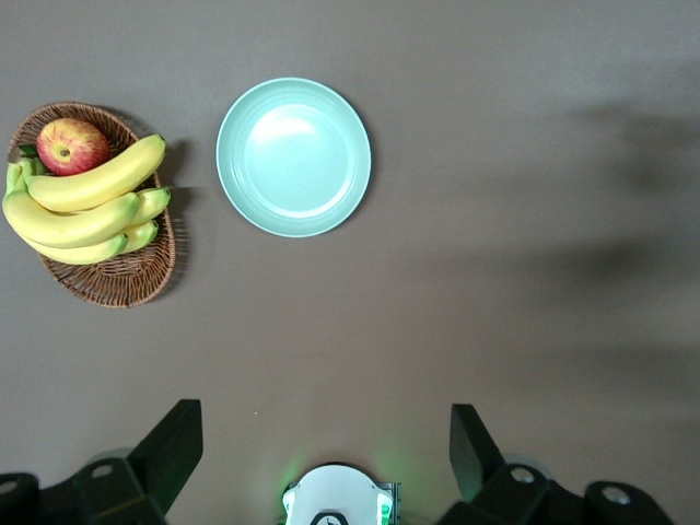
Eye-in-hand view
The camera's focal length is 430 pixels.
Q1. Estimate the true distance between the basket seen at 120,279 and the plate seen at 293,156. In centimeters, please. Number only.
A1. 31.5

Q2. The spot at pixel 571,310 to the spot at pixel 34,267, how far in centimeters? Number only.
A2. 79.6

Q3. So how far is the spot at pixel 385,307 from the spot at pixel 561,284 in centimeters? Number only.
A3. 25.0

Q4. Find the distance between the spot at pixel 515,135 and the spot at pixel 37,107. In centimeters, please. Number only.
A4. 62.8

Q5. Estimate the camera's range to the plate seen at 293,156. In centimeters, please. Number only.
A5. 55.5

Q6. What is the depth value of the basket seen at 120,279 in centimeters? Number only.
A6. 61.7

